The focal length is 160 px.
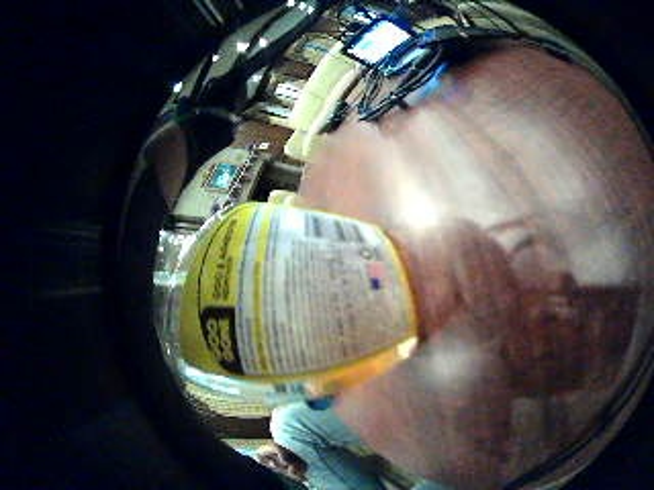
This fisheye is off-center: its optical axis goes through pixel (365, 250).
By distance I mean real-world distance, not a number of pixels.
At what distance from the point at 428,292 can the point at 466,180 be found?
6.5 centimetres

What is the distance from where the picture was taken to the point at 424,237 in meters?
0.09

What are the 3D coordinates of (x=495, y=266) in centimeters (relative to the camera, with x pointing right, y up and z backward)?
(5.5, -0.7, -5.3)

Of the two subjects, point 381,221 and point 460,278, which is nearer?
point 460,278

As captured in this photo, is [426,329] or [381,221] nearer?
[426,329]

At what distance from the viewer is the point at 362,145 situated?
0.595ft

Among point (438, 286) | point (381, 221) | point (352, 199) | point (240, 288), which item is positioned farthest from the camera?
point (352, 199)

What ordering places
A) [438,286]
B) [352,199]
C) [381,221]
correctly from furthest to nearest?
[352,199], [381,221], [438,286]

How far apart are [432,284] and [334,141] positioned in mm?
373

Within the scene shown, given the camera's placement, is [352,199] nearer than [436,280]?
No

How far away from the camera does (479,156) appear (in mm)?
58

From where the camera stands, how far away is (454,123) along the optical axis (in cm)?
6.8

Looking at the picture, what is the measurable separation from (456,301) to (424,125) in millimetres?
122

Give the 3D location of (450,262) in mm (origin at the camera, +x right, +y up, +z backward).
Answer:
(44, -6, -74)

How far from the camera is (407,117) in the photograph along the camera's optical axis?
107mm

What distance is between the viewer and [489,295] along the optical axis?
54 mm

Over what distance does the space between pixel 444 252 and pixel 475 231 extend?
0.066 ft

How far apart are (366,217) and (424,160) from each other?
0.250 feet

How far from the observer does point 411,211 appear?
0.331 ft

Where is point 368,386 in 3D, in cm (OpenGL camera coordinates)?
(0.3, -12.4, -10.9)

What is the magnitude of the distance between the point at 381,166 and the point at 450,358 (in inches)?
6.34

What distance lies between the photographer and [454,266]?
2.81 inches

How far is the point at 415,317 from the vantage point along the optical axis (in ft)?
0.29
